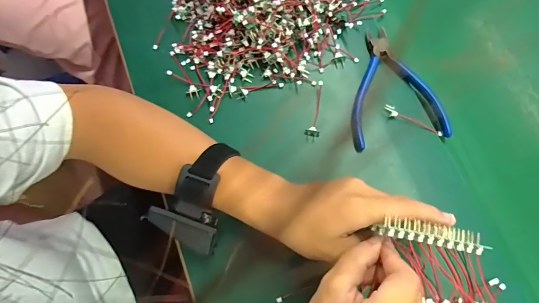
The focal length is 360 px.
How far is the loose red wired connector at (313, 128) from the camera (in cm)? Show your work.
Opposite edges: (322, 81), (309, 136)
True size across the line of sight ≈ 6.2 cm
Size in the image = √((322 − 309)² + (136 − 81)²) = 57 px
Depth = focal length × true size / size in the image = 360 × 6.2 / 57 = 39.2 cm
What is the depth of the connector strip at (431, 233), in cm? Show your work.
Opposite edges: (372, 225), (492, 249)
True size across the line of sight ≈ 9.1 cm
Size in the image = √((492 − 372)² + (249 − 225)²) = 122 px
Depth = focal length × true size / size in the image = 360 × 9.1 / 122 = 26.9 cm
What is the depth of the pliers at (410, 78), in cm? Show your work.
Opposite edges: (367, 33), (451, 135)
True size across the line of sight ≈ 14.6 cm
Size in the image = √((451 − 367)² + (135 − 33)²) = 132 px
Depth = focal length × true size / size in the image = 360 × 14.6 / 132 = 39.8 cm
